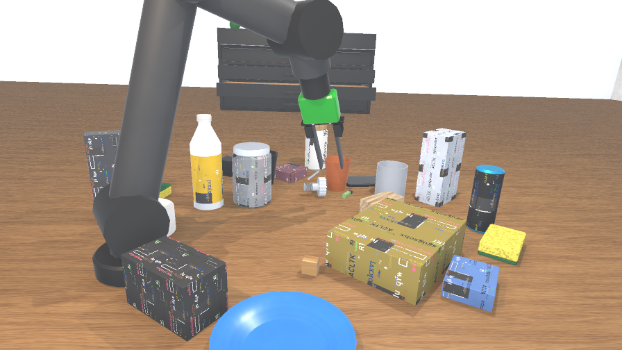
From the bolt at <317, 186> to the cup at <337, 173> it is 6.6 centimeters.
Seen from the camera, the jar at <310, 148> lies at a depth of 110.8 centimeters.
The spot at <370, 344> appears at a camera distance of 45.5 centimeters.
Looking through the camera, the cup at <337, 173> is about 94.3 centimeters away.
